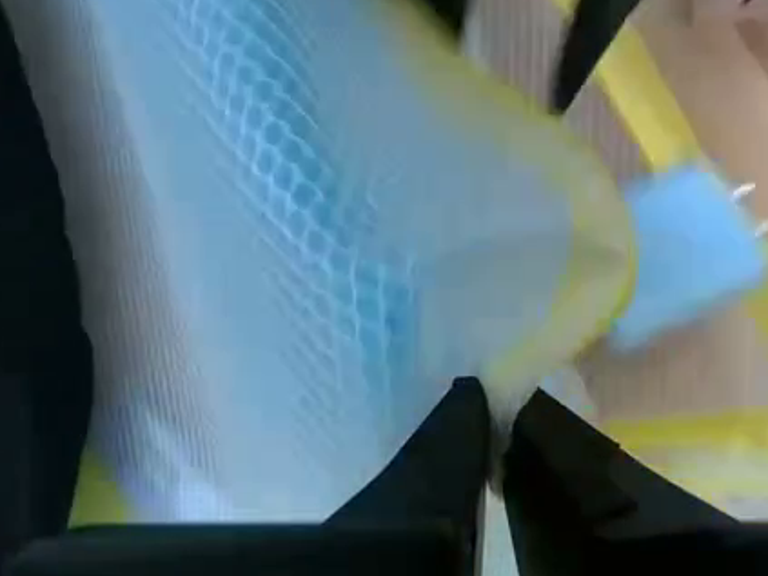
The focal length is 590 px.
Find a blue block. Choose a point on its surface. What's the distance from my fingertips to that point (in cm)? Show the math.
Where the fingertips would meet: pixel (495, 404), depth ~ 11.0 cm
Blue block: pixel (681, 258), depth ~ 18.2 cm
Forward = object depth - fingertip depth = 18.2 - 11.0 = 7.2 cm
Right of the fingertips ~ 6.5 cm
Down from the fingertips ~ -3.2 cm
Distance = sqrt(forward**2 + right**2 + down**2) = sqrt(7.2**2 + 6.5**2 + (-3.2)**2) = 10.2 cm
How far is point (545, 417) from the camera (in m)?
0.085
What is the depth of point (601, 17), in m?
0.150
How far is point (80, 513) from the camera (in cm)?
18.3
